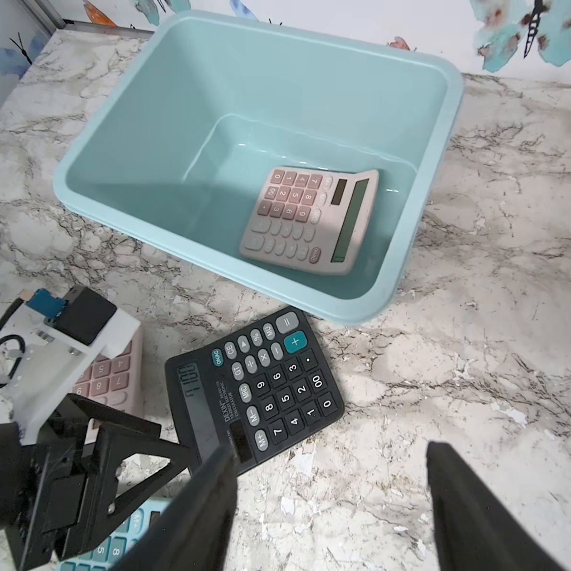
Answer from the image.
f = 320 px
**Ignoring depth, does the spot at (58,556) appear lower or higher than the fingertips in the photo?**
Lower.

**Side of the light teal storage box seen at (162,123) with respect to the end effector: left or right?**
left

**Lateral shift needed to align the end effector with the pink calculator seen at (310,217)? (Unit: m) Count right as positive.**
-0.017

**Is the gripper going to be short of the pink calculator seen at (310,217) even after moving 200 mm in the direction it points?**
Yep.

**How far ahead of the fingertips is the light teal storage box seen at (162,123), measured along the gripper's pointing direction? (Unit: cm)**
29.5

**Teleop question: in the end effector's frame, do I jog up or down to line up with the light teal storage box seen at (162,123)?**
up

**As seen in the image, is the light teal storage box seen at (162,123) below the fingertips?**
Nope.

